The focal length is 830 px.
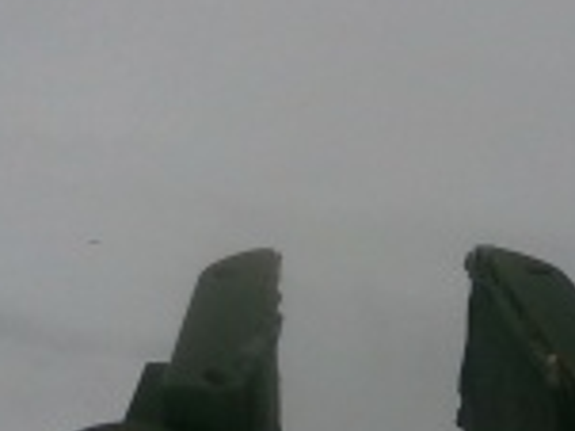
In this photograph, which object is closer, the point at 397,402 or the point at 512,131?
the point at 397,402

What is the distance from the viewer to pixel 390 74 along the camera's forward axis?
0.891ft

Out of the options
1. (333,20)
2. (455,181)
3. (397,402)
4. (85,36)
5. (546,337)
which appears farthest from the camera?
(85,36)

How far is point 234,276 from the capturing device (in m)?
0.100

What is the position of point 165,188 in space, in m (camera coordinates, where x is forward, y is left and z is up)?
(0.255, 0.037, 0.008)

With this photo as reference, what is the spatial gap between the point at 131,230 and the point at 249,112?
0.057 meters

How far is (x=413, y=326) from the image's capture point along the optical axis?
8.21 inches

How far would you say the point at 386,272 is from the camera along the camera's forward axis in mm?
220

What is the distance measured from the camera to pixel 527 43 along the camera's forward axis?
269 millimetres

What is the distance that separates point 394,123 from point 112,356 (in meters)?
0.110

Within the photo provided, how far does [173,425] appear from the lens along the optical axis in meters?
0.075

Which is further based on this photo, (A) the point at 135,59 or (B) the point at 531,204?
(A) the point at 135,59

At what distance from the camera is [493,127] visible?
0.248m

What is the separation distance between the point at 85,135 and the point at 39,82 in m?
0.038

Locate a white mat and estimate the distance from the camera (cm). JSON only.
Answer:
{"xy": [447, 47], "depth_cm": 27.5}

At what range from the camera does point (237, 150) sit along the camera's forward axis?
0.854 feet

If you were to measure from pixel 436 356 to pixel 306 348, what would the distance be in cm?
3.3

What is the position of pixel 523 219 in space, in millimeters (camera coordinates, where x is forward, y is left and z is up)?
(225, -64, -1)
